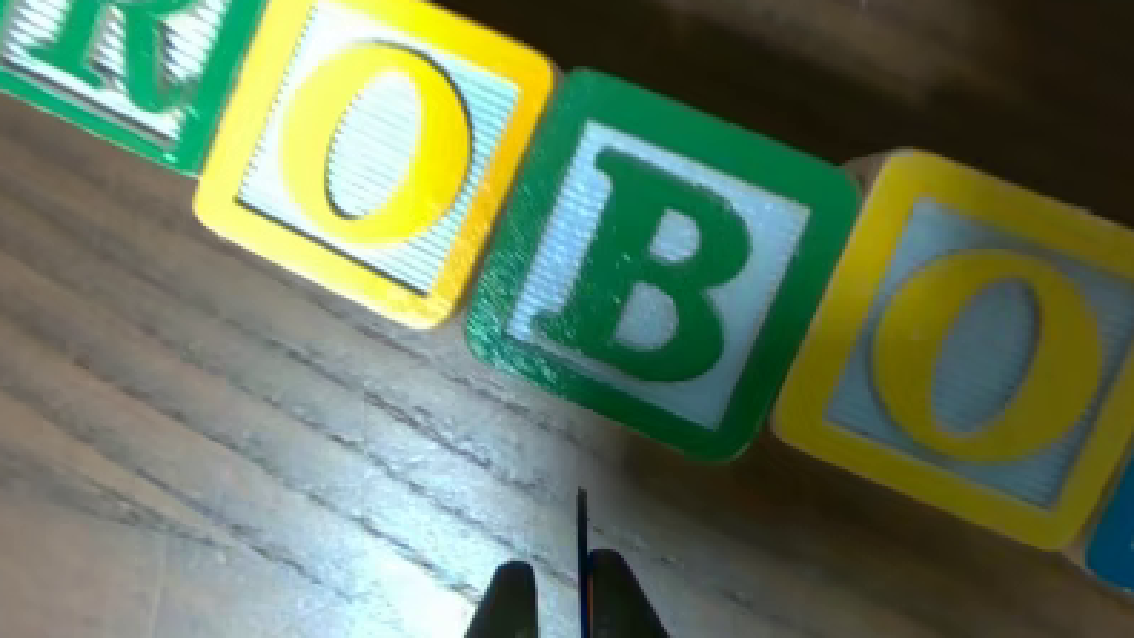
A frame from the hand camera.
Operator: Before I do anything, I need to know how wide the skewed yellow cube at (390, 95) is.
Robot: 0.029 m.
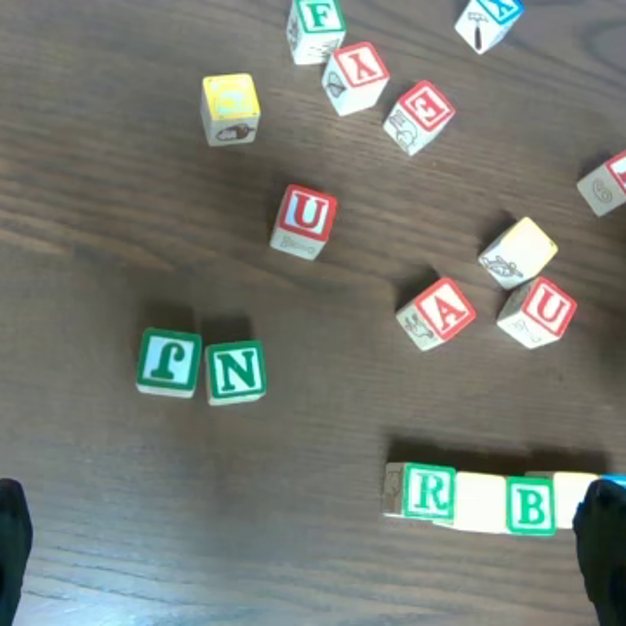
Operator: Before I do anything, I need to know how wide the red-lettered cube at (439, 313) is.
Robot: 0.039 m.
